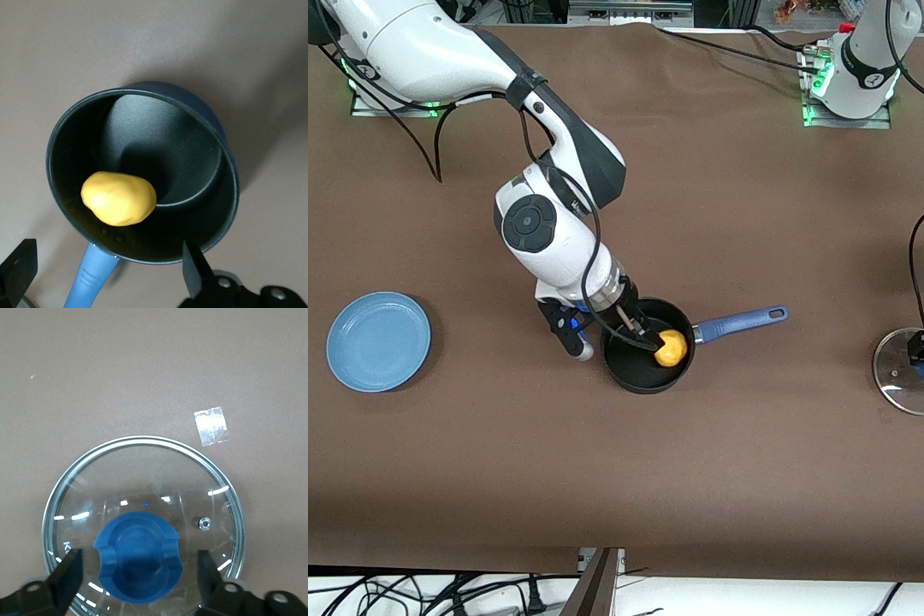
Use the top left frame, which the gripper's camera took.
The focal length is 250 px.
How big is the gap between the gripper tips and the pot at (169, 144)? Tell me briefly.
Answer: Right now, the pot at (169, 144) is 139 millimeters from the gripper tips.
